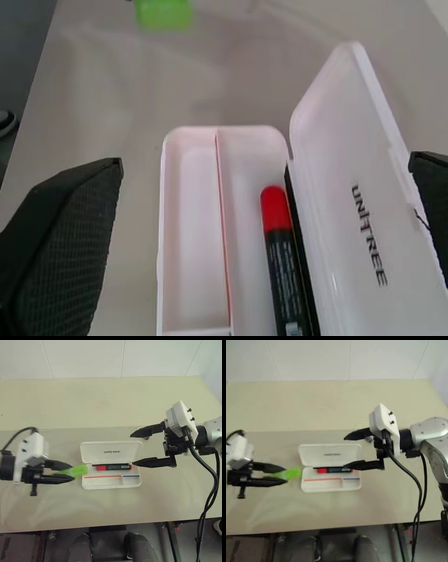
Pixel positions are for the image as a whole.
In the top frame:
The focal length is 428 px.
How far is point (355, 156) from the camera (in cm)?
22.1
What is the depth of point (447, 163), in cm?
8.7
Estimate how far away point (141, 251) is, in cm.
25.4
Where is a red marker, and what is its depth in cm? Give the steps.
Pixel: (283, 284)
Opposite edges: (272, 292), (302, 288)
Apparent span = √((302 − 272)² + (292 − 288)²) = 30 px
Actual span ≈ 1.6 cm
Distance from the camera = focal length × actual span / apparent span = 428 × 1.6 / 30 = 22.8 cm
